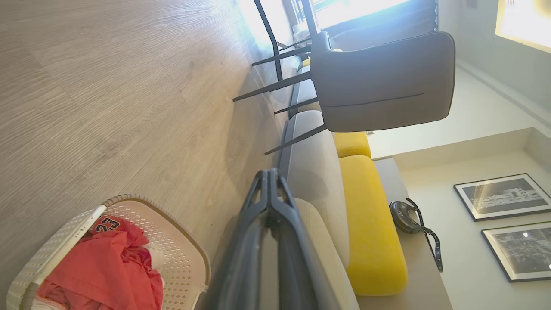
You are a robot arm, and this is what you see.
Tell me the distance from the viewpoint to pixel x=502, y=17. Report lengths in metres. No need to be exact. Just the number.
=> 2.2
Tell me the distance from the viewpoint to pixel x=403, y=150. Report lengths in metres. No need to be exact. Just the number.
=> 2.4
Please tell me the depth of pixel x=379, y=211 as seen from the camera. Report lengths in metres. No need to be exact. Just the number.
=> 1.6
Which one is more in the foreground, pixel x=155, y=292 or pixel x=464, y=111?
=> pixel x=155, y=292
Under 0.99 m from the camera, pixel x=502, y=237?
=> No.
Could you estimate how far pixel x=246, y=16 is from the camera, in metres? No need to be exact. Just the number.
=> 1.6
